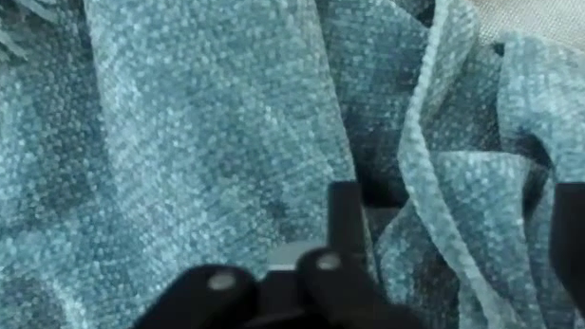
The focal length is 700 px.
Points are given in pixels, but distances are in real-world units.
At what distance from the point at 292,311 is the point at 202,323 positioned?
1.8 cm

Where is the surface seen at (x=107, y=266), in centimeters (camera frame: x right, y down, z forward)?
(-5.6, 3.1, 21.6)

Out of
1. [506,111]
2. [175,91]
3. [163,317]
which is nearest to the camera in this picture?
[163,317]

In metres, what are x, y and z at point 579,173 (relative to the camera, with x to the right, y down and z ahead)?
(0.079, 0.003, 0.188)

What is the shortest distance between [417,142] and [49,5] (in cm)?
11.9

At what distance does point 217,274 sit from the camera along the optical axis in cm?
11.9

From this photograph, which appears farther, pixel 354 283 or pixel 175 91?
pixel 175 91

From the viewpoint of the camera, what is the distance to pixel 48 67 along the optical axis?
217 millimetres

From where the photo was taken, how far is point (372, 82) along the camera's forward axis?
0.761ft

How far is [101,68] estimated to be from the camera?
213 mm

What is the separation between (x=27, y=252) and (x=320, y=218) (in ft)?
0.286

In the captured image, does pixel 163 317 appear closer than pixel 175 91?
Yes

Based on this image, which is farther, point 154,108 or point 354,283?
point 154,108

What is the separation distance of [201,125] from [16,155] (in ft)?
0.199

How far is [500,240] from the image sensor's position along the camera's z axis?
0.618 feet

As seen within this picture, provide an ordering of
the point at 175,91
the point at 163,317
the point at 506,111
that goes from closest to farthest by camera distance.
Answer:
1. the point at 163,317
2. the point at 175,91
3. the point at 506,111

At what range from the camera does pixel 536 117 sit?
0.668 feet

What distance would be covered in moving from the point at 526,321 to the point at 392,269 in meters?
0.043

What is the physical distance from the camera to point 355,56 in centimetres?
23.0

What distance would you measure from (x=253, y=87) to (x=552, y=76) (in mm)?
99

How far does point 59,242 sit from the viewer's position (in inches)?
8.43

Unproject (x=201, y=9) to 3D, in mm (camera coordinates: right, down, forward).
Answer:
(-26, -44, 200)

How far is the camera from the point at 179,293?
116 millimetres
